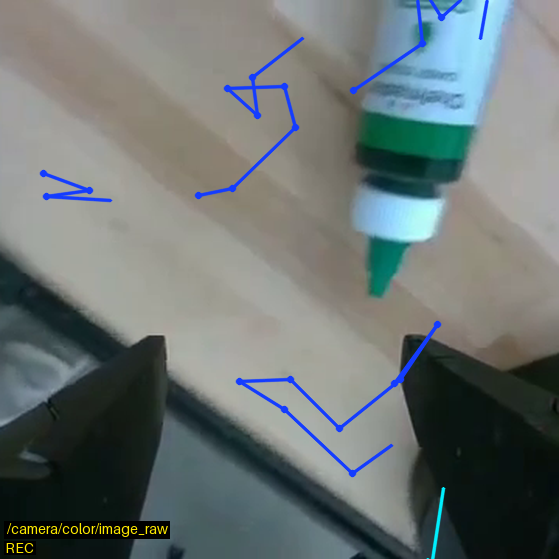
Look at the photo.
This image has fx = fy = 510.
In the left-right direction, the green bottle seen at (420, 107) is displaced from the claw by 1.4 inches to the right.
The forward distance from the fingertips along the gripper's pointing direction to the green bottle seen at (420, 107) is 1.8 inches.
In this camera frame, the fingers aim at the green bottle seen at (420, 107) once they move up.
